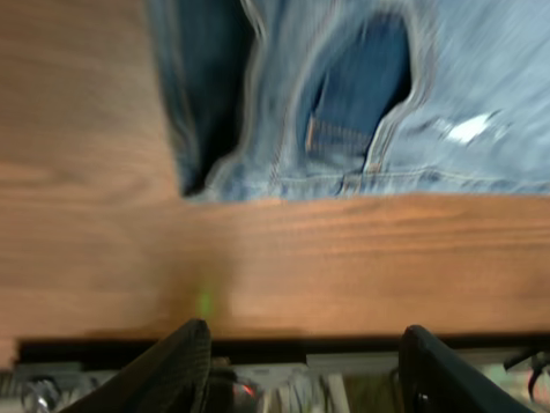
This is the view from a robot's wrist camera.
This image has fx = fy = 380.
Wrist image vertical direction from the gripper axis for the back pocket at (x=366, y=82) - up
left or right from the jaws to the back pocket at (x=366, y=82) - right
the denim at (x=341, y=95) lateral displacement from the fingertips - 0.6 in to the right
fingertip plane to the back pocket at (x=366, y=82) - 3.9 in
wrist image vertical delta from the gripper's centerline to the denim at (x=341, y=95) - 1.7 in up
the denim at (x=341, y=95) offset from fingertips along pointing direction - 3.9 in
